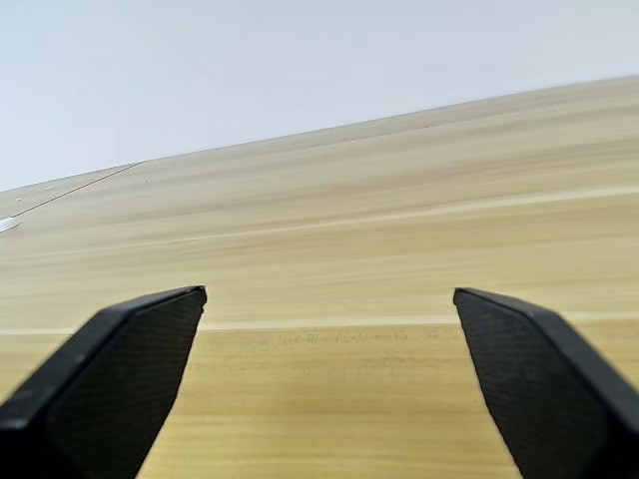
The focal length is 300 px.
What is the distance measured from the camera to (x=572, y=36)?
0.437 m

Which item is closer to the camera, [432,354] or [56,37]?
[432,354]

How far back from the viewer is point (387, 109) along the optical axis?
0.529 meters

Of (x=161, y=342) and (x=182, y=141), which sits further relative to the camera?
(x=182, y=141)

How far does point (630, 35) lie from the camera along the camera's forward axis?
0.424 metres

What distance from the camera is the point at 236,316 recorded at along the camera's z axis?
0.189 metres

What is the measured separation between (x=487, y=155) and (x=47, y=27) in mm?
748

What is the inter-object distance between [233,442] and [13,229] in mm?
553

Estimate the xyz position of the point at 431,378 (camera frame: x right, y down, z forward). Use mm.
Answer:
(46, 51, 129)

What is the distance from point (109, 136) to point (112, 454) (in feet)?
2.404

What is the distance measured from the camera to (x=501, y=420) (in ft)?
0.240

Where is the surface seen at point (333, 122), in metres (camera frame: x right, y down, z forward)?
(0.018, -0.248, 0.551)

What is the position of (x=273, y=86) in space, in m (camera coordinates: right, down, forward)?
(-0.089, -0.302, 0.531)

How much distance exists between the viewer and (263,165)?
0.465 meters

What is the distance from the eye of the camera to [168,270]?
0.254m

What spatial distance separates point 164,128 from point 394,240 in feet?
1.865

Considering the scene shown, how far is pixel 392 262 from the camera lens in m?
0.207

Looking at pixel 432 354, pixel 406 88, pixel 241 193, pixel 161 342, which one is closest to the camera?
pixel 161 342

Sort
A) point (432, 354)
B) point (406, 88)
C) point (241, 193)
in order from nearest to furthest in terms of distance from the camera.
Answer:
point (432, 354)
point (241, 193)
point (406, 88)

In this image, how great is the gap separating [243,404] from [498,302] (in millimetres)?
115

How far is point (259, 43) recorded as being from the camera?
1.629 ft

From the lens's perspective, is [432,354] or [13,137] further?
[13,137]

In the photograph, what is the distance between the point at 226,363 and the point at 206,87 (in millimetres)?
552
